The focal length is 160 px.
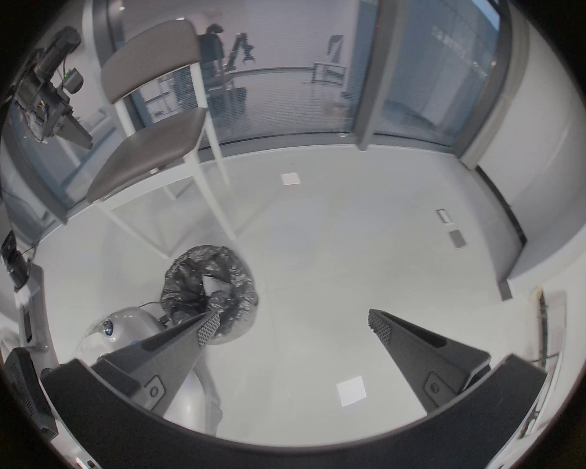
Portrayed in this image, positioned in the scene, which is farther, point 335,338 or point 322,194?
point 322,194

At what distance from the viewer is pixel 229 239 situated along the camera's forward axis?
0.646 meters

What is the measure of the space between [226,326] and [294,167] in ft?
2.800

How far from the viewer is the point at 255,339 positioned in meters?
0.466

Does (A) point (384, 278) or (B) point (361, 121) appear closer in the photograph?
(A) point (384, 278)

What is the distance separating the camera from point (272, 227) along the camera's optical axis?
2.214ft

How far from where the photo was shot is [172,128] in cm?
30.3

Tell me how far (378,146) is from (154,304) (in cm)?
170.2

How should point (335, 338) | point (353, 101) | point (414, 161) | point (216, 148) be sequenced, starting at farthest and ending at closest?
point (414, 161)
point (353, 101)
point (216, 148)
point (335, 338)

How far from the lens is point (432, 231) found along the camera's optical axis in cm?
65.2

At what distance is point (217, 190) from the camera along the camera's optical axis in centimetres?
79.7

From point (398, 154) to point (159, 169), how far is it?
1.452m

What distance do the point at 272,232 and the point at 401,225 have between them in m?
0.621

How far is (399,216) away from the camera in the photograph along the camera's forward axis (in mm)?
701

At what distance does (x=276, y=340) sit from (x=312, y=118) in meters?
1.203

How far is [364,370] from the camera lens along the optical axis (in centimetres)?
39.5

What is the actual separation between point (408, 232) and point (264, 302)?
72.3 cm

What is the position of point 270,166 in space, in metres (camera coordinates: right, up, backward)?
(-0.127, 0.411, -0.893)

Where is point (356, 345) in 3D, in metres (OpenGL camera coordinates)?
(0.219, -0.374, -0.442)

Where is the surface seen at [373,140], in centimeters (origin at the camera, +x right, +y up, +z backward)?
(61.1, 70.7, -99.1)

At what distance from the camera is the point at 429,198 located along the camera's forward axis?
30.47 inches

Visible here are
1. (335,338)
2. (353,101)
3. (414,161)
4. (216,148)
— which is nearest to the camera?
(335,338)
